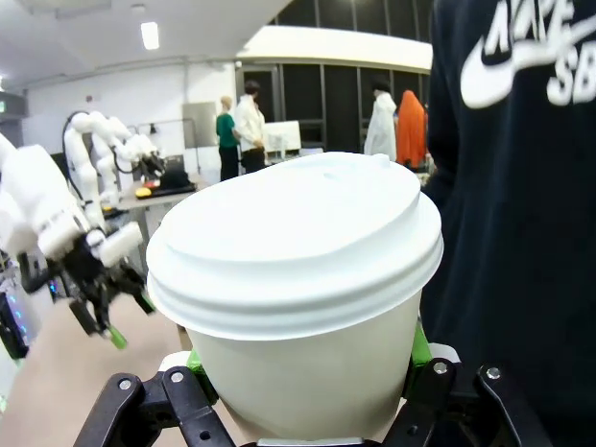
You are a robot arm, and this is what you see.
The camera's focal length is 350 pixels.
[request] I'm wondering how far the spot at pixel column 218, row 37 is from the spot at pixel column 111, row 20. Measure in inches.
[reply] 72.2 in.
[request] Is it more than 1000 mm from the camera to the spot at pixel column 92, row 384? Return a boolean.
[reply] False
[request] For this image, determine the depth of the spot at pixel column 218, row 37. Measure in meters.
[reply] 4.508 m.
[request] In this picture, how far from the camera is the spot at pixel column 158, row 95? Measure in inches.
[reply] 218.2 in.
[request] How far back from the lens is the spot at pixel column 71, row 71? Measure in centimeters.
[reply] 458.8 cm.
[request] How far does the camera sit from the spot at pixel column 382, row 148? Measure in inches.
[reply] 142.7 in.
